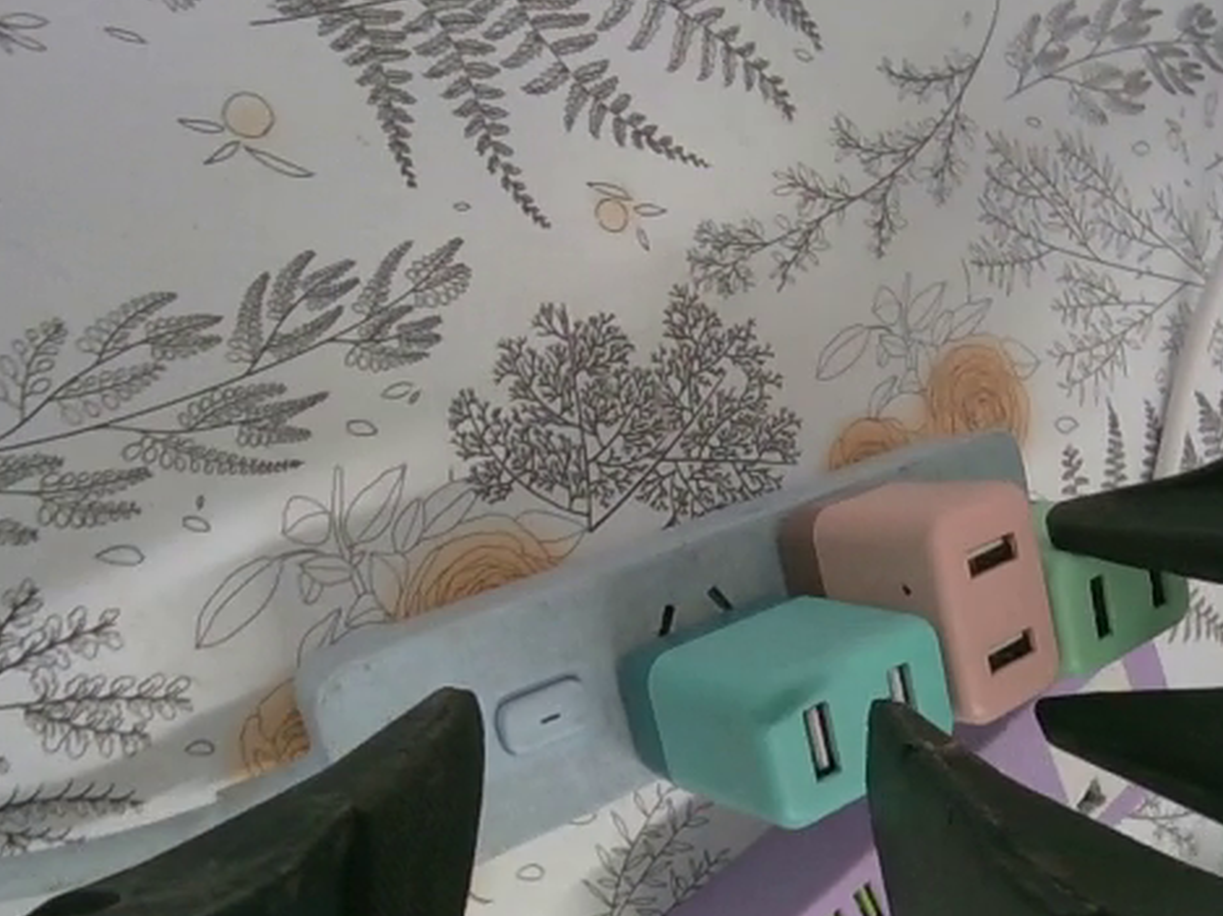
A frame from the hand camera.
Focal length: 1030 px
Input: With the origin at the socket strip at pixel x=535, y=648 and x increasing to the left in the image, is the teal plug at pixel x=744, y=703's x coordinate negative or positive?
A: positive
B: negative
Output: B
Input: Measuring how far the socket strip is from the teal plug, with the tape's end hooked on the socket strip, which way does the tape run across the photo: left or right?
A: left
B: right
Output: B
